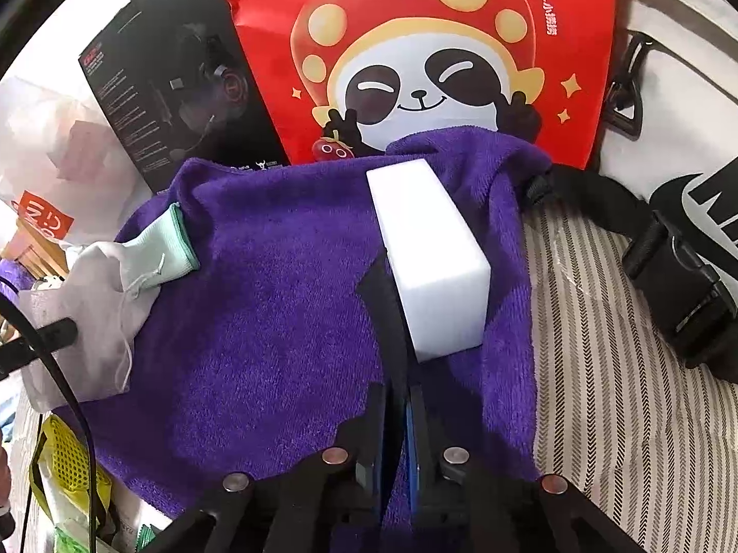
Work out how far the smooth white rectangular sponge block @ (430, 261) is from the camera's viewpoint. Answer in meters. Approx. 0.101 m.
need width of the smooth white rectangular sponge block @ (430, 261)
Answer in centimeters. Approx. 3.0 cm.
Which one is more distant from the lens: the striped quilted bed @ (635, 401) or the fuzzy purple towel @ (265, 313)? The fuzzy purple towel.
